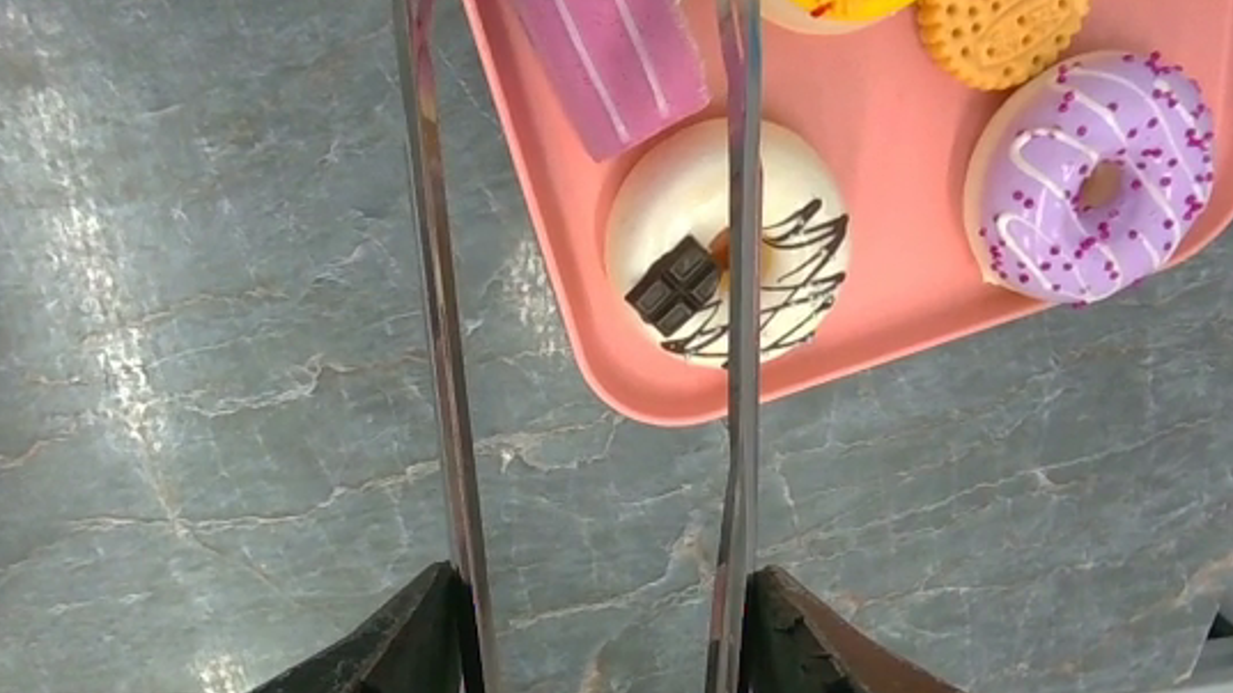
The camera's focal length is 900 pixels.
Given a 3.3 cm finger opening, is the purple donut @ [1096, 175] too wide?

Yes

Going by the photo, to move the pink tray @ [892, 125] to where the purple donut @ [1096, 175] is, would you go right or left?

Right

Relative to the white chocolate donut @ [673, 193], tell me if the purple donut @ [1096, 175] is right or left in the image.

Right

